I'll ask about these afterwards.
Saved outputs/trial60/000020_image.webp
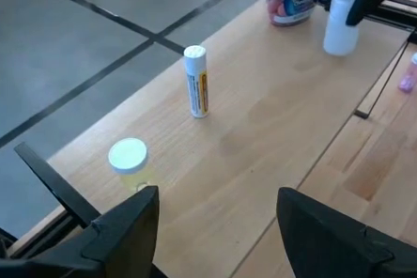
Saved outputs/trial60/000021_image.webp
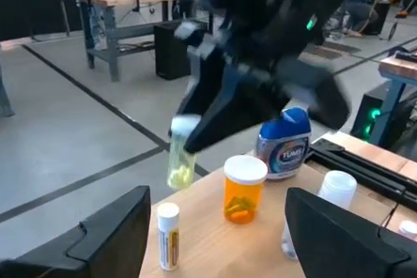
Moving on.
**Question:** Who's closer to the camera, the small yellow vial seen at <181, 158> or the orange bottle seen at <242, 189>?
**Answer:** The small yellow vial

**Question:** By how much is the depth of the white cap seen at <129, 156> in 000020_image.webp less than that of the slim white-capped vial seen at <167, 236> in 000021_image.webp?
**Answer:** 5.6 centimetres

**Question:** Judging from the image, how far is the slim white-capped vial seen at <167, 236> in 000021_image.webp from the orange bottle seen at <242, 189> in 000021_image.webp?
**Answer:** 9.8 centimetres

